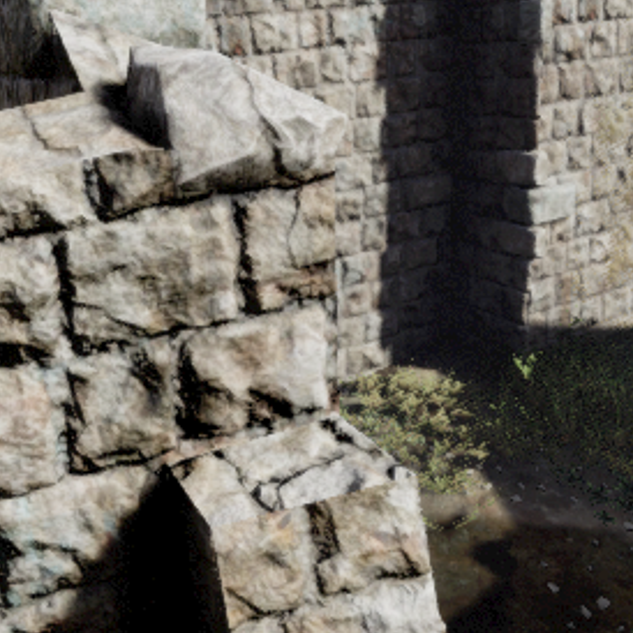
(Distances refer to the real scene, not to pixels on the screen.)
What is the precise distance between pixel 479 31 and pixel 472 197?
1994mm

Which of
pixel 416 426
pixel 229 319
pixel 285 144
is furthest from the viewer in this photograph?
pixel 416 426

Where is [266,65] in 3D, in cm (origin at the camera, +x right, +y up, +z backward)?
(-60, 278, -815)

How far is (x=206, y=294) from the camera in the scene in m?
2.70

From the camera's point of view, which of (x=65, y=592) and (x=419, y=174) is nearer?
(x=65, y=592)

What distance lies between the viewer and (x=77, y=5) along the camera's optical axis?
327 cm

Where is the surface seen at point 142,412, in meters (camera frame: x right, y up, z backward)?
(-0.67, -0.36, -2.71)

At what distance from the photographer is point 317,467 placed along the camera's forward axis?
2790 mm

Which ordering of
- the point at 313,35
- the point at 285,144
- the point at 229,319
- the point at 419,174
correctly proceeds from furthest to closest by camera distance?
the point at 419,174, the point at 313,35, the point at 229,319, the point at 285,144

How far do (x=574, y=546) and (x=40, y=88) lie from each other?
250 inches

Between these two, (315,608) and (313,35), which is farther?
(313,35)

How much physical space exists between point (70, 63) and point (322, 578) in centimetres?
228

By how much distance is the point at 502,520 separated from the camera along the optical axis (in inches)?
309

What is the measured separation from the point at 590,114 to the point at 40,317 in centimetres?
828

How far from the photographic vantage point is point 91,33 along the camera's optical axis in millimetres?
3235

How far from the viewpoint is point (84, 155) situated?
7.75 feet

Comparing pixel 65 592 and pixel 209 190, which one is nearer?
pixel 209 190

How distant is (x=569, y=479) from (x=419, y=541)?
603 centimetres

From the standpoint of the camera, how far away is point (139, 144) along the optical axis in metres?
2.49

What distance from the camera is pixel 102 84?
2.97m

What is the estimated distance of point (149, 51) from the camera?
2705 mm

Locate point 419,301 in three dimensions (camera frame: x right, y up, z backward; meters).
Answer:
(1.28, 0.21, -10.35)

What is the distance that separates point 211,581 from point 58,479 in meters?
0.66
